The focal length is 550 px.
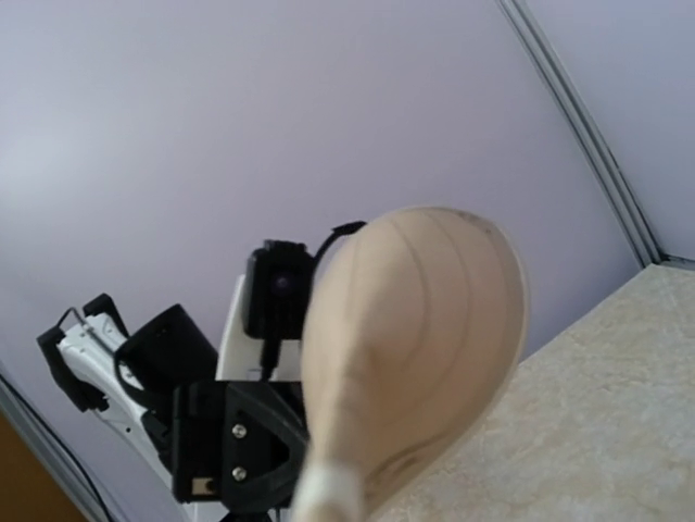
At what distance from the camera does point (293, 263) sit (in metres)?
0.297

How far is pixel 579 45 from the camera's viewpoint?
770 mm

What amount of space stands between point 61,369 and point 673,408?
0.669 meters

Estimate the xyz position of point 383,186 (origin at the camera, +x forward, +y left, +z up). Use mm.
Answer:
(852, -65, 116)

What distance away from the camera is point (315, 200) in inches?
33.08

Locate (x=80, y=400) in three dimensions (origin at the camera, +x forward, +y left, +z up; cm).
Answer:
(57.1, 29.0, -15.4)

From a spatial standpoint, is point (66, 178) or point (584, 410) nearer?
point (584, 410)

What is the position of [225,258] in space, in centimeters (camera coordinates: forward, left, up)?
(83.0, 17.7, 0.5)

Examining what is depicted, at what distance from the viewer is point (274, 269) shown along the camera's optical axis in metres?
0.293

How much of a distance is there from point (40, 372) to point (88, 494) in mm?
213

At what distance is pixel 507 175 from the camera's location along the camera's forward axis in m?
0.877

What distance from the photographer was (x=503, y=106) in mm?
866

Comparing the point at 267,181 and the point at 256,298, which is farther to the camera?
the point at 267,181

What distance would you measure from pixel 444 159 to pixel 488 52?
194mm

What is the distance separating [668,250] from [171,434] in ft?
2.773

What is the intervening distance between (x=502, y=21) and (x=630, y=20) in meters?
0.256

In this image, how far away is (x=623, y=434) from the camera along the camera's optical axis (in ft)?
1.869

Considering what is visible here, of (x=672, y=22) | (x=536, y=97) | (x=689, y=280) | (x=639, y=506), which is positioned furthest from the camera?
(x=536, y=97)

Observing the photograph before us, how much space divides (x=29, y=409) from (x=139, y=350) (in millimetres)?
610

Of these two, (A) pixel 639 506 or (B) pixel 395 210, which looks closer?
(A) pixel 639 506

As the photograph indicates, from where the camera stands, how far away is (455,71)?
85.1 cm

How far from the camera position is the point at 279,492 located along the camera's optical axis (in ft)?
0.744

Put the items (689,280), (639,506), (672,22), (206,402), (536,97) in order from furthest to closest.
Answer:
(536,97)
(689,280)
(672,22)
(639,506)
(206,402)
